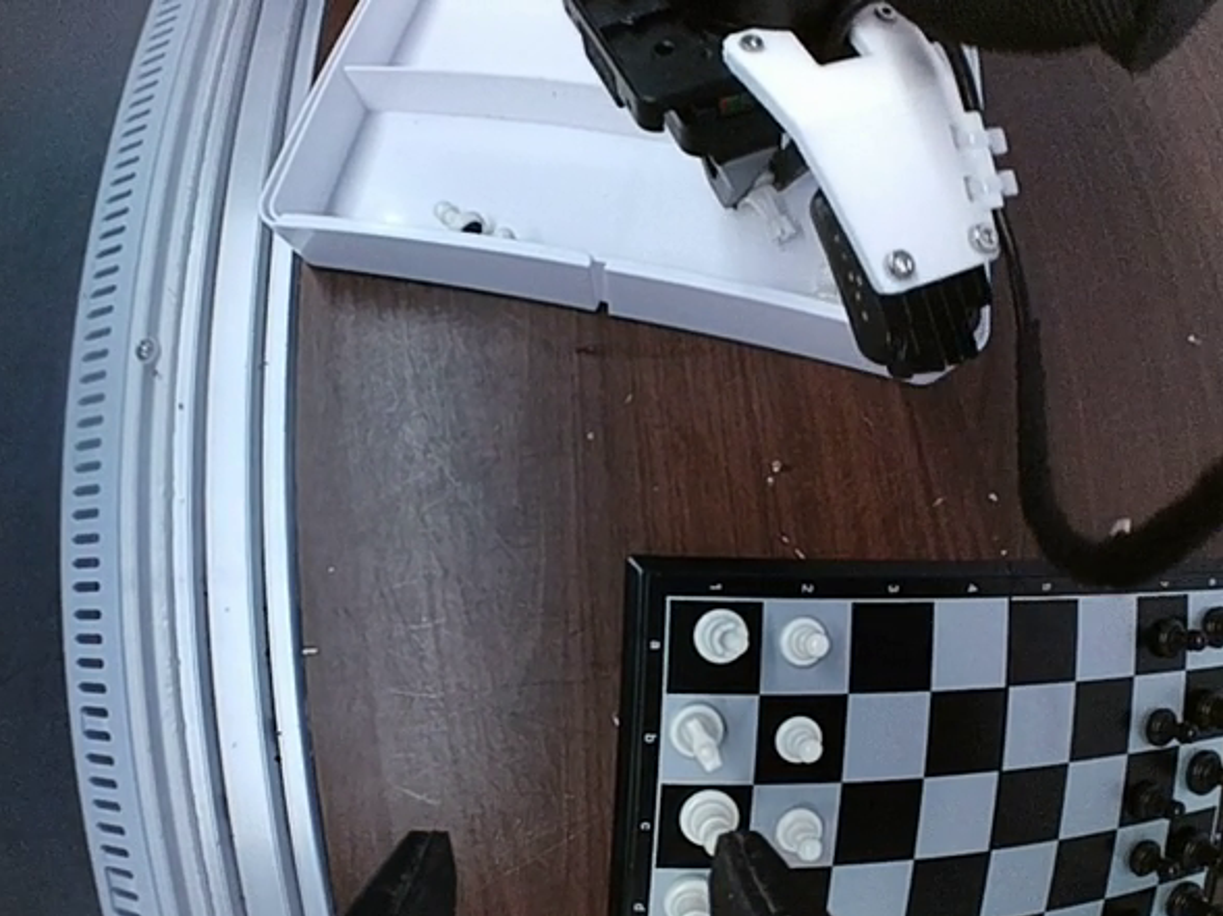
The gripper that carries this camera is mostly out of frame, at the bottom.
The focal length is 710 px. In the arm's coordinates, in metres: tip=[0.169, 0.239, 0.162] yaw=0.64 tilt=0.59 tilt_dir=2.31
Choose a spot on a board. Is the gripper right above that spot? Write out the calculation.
Board: pixel (983, 696)
Spot straight below the gripper: (609, 719)
Gap right in the image ≈ 0.136 m
Gap up in the image ≈ 0.001 m
Image right, in the arm's axes = (cos(yaw), sin(yaw)) = (cos(0.64), sin(0.64)) = (0.802, 0.597)
Image up, in the arm's axes = (-sin(yaw), cos(yaw)) = (-0.597, 0.802)
Move = gap right · image right + gap up · image up = 0.136 · (0.802, 0.597) + 0.001 · (-0.597, 0.802) = (0.108, 0.082) m
Target = tip + move = (0.169, 0.239) + (0.108, 0.082) = (0.277, 0.321) m
Length of the move = √(0.108² + 0.082²) = 0.136 m
Lined up (within 0.02 m)? 0.136 ≥ 0.02, so no
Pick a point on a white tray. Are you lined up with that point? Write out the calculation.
White tray: pixel (470, 104)
Spot straight below the gripper: (609, 719)
Gap right in the image ≈ -0.052 m
Gap up in the image ≈ 0.250 m
Image right, in the arm's axes = (cos(yaw), sin(yaw)) = (cos(0.64), sin(0.64)) = (0.802, 0.597)
Image up, in the arm's axes = (-sin(yaw), cos(yaw)) = (-0.597, 0.802)
Move = gap right · image right + gap up · image up = -0.052 · (0.802, 0.597) + 0.250 · (-0.597, 0.802) = (-0.191, 0.169) m
Target = tip + move = (0.169, 0.239) + (-0.191, 0.169) = (-0.022, 0.408) m
Length of the move = √((-0.191)² + 0.169²) = 0.255 m
Lined up (within 0.02 m)? 0.255 ≥ 0.02, so no
